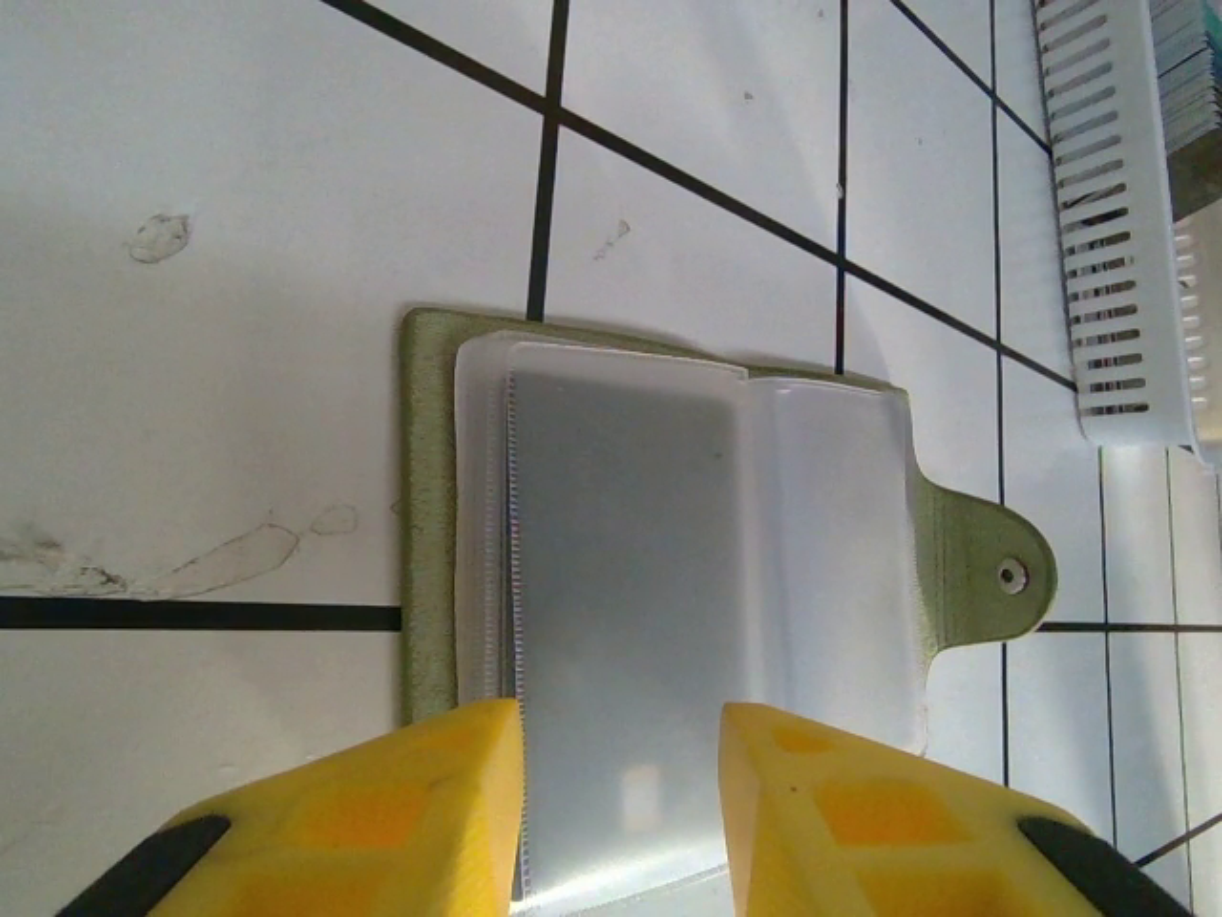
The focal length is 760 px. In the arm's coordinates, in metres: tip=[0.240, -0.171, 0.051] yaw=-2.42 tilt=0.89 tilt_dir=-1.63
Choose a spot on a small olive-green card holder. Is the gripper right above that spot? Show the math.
Small olive-green card holder: pixel (986, 568)
Going straight down, the gripper lands at: (463, 696)
Error right in the image: about 0.152 m
Error up in the image: about 0.020 m
Image right, in the arm's axes = (cos(yaw), sin(yaw)) = (cos(-2.42), sin(-2.42)) = (-0.751, -0.661)
Image up, in the arm's axes = (-sin(yaw), cos(yaw)) = (0.661, -0.751)
Move = error right * image right + error up * image up = 0.152 * (-0.751, -0.661) + 0.020 * (0.661, -0.751) = (-0.101, -0.115) m
New position = tip + move = (0.240, -0.171) + (-0.101, -0.115) = (0.139, -0.286) m
Length of the move = sqrt((-0.101)^2 + (-0.115)^2) = 0.153 m
Lined up (within 0.02 m)? 0.153 >= 0.02, so no
